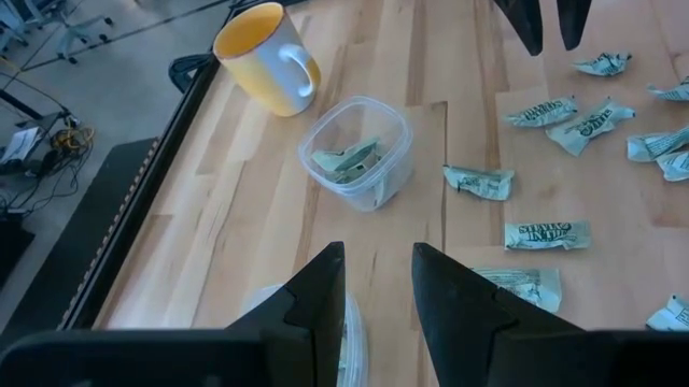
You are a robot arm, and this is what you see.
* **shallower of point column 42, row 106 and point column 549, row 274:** Point column 549, row 274
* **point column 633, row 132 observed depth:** 258 millimetres
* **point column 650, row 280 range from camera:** 209 millimetres
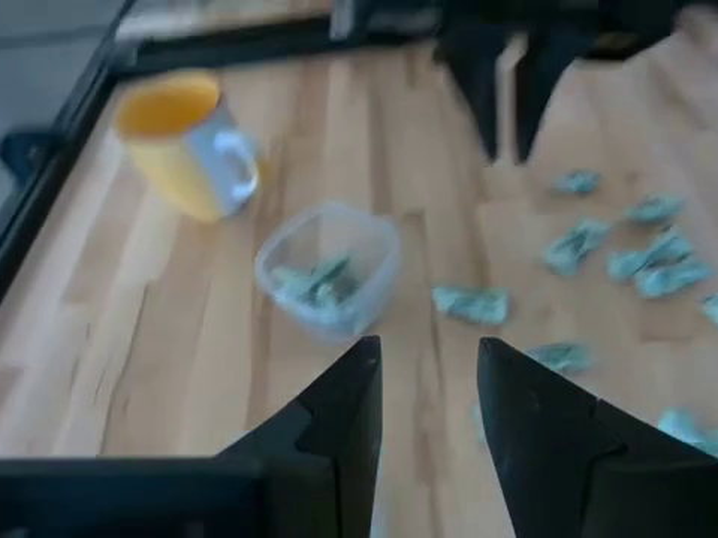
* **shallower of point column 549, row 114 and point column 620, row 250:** Point column 620, row 250
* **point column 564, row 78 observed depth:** 488 millimetres
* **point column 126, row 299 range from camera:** 400 millimetres
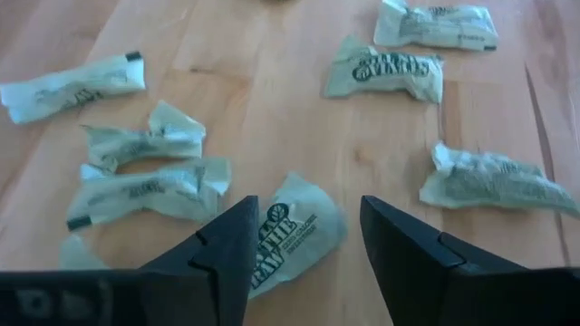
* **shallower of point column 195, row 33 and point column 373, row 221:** Point column 373, row 221
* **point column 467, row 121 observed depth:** 132 millimetres
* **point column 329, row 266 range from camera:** 109 millimetres
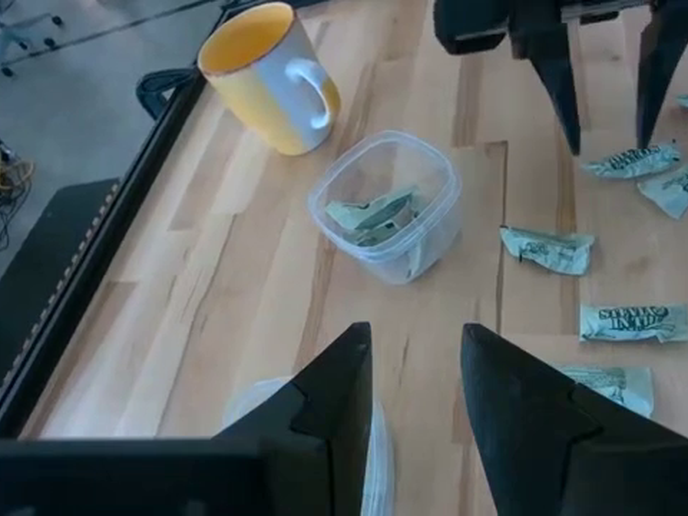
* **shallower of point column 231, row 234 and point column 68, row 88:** Point column 231, row 234
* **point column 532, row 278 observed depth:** 272 millimetres
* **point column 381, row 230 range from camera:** 300 millimetres
